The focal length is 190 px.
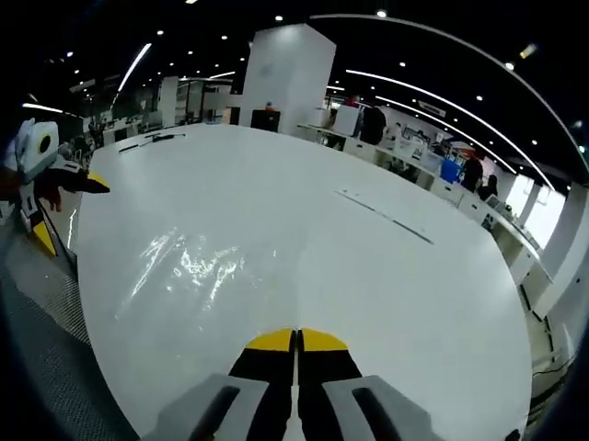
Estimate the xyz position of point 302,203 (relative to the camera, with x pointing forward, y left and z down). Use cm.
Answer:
(42.1, -1.5, -7.2)

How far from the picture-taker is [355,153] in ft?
7.872

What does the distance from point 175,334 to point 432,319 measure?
1.090 ft

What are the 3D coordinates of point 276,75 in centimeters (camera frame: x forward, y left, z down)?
(213.5, 27.6, -236.7)

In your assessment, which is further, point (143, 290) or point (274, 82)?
point (274, 82)

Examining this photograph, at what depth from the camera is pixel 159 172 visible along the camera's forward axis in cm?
45.2

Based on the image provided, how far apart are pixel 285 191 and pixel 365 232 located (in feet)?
0.683

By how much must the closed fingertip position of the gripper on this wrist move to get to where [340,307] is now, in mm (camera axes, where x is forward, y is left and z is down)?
(96, -43, 31)

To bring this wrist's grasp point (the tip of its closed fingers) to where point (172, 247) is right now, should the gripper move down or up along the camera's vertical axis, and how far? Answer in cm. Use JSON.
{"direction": "up", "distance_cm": 4.0}

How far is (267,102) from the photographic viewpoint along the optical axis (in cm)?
239.6

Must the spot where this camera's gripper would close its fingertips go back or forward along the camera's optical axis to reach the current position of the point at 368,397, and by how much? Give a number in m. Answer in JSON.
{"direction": "back", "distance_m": 0.081}

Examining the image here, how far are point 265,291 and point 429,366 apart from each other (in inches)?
9.13

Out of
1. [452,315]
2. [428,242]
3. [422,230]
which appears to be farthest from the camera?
[422,230]

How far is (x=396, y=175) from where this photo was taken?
920 millimetres

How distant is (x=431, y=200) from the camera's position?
725 millimetres

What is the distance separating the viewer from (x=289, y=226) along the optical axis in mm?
341

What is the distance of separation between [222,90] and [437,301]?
23.051 feet

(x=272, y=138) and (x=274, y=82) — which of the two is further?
(x=274, y=82)

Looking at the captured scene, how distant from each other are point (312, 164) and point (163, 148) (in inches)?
26.35

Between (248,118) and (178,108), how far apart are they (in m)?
3.710

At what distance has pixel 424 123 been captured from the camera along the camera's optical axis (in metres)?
4.590

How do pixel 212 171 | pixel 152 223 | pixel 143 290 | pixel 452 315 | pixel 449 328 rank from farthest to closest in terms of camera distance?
pixel 212 171 > pixel 152 223 > pixel 452 315 > pixel 449 328 > pixel 143 290

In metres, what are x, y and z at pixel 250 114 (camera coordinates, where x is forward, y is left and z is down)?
(2.603, 0.706, -1.944)

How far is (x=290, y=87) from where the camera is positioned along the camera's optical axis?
216.1cm

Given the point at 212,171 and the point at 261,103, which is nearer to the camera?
the point at 212,171

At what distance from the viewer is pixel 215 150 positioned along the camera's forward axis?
2.234 ft

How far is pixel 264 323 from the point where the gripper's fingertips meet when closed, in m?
0.084
